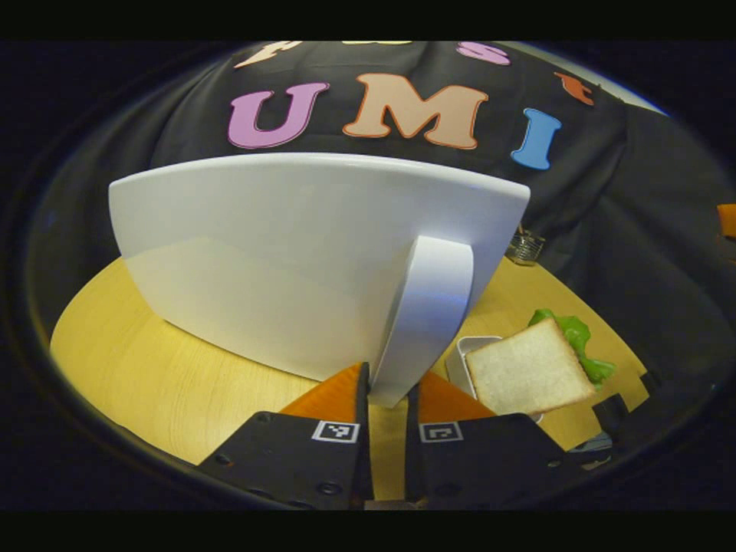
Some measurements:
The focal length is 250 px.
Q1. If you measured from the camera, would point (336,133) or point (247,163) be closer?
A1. Closer: point (247,163)

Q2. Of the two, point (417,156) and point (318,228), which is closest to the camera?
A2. Going with point (318,228).

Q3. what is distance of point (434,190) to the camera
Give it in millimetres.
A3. Roughly 79 millimeters from the viewpoint.

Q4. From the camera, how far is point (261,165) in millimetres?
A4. I'd say 86 millimeters.

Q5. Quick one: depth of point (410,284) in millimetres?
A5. 78 millimeters or so.

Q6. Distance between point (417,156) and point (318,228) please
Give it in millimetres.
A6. Roughly 572 millimeters in a straight line.

